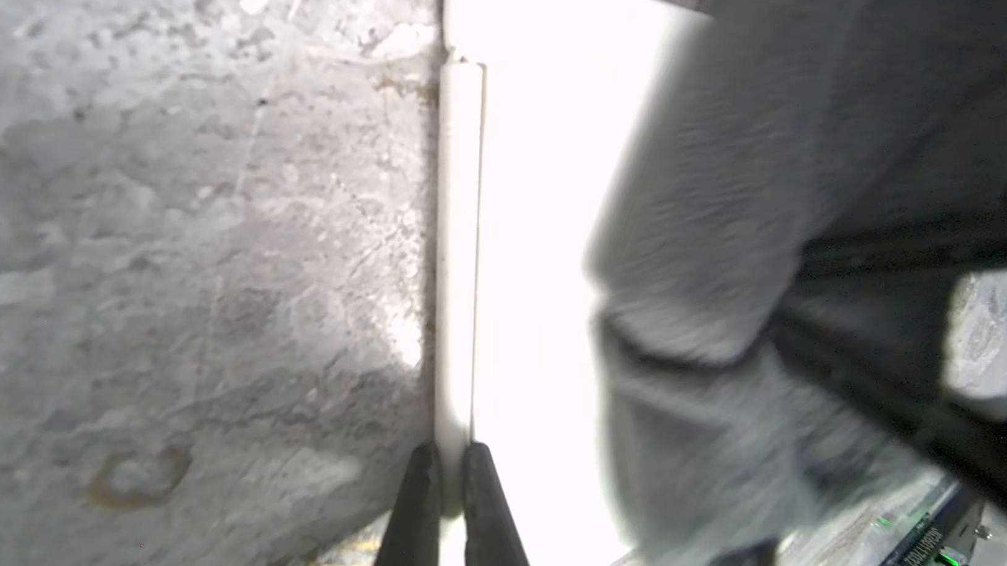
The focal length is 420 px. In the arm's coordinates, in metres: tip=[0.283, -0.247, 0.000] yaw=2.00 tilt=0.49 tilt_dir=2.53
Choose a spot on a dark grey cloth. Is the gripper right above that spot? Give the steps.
Dark grey cloth: pixel (851, 94)
Spot straight below the gripper: (454, 474)
Error right in the image ≈ 0.093 m
Error up in the image ≈ 0.078 m
Image right, in the arm's axes = (cos(yaw), sin(yaw)) = (cos(2.00), sin(2.00)) = (-0.416, 0.909)
Image up, in the arm's axes = (-sin(yaw), cos(yaw)) = (-0.909, -0.416)
Move = error right · image right + error up · image up = 0.093 · (-0.416, 0.909) + 0.078 · (-0.909, -0.416) = (-0.110, 0.052) m
Goal = tip + move = (0.283, -0.247) + (-0.110, 0.052) = (0.173, -0.195) m
Distance to move = √((-0.110)² + 0.052²) = 0.122 m
Lined up (within 0.02 m)? 0.122 ≥ 0.02, so no
